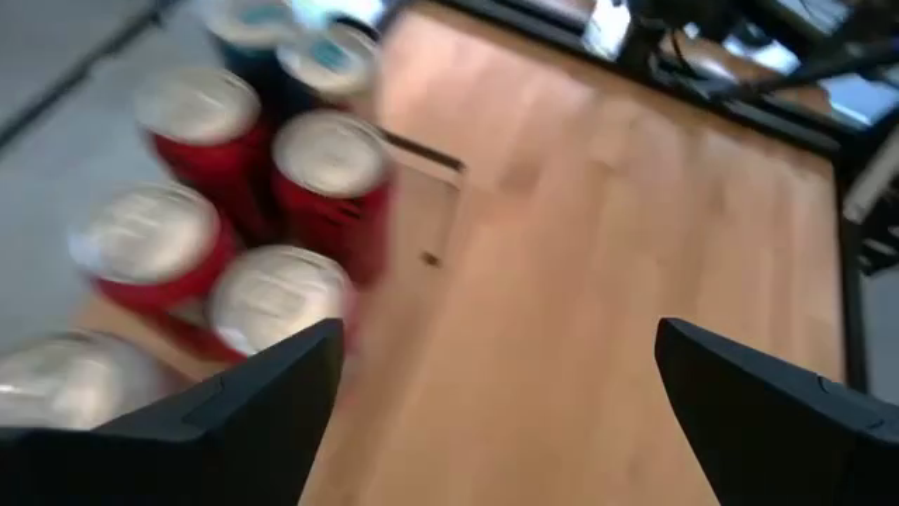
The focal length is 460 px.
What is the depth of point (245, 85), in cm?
25.0
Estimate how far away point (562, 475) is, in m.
0.441
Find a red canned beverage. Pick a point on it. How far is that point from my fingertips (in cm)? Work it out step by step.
Where the fingertips would meet: at (495, 337), depth ≈ 11.0 cm
Red canned beverage: at (329, 58), depth ≈ 25.3 cm
Forward = object depth − fingertip depth = 25.3 − 11.0 = 14.3 cm
Right of the fingertips ≈ -8.0 cm
Down from the fingertips ≈ -13.1 cm
Straight-line distance = √(forward² + right² + down²) = √(14.3² + (-8.0)² + (-13.1)²) = 21.0 cm
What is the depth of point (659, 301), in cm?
54.6
